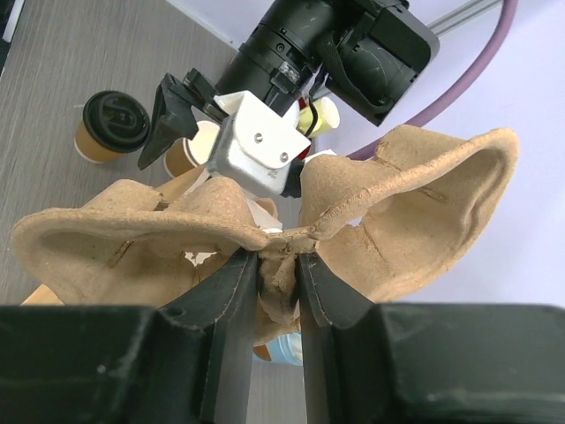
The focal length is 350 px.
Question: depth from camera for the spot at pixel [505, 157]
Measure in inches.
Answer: Approximately 5.4 inches

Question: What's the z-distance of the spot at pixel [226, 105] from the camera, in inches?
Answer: Approximately 8.6 inches

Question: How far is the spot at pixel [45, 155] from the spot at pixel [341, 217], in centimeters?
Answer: Approximately 51.6 centimeters

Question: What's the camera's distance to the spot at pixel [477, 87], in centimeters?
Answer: Approximately 75.9 centimeters

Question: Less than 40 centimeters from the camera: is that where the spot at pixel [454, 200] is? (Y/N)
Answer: Y

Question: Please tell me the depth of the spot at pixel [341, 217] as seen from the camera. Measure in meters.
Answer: Approximately 0.120 meters

